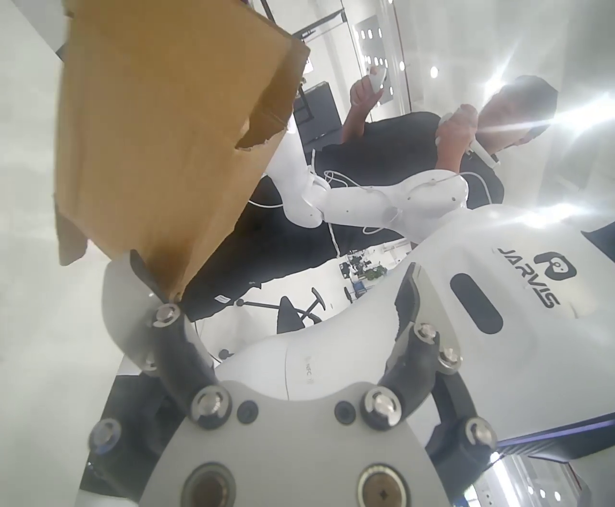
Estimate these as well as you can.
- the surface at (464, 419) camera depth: 67 millimeters
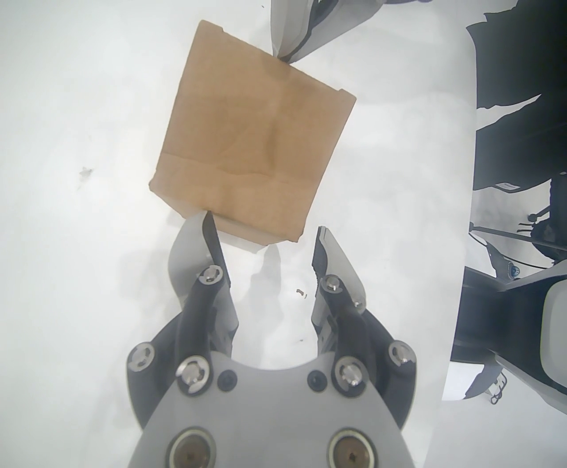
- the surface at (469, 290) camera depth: 644 millimeters
